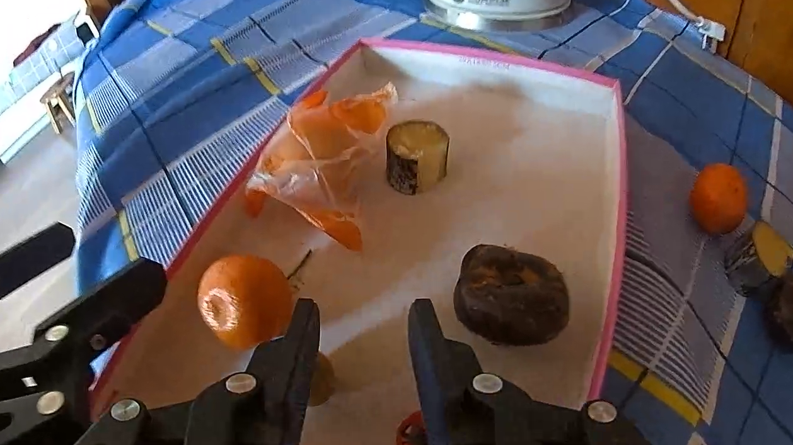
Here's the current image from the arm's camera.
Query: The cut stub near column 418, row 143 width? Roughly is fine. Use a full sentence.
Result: A gripper closing on the cut stub near column 418, row 143 needs an opening of about 0.03 m.
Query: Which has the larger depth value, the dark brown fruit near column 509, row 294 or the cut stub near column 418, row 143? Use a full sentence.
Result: Measured from the camera, the farther of the dark brown fruit near column 509, row 294 and the cut stub near column 418, row 143 is the cut stub.
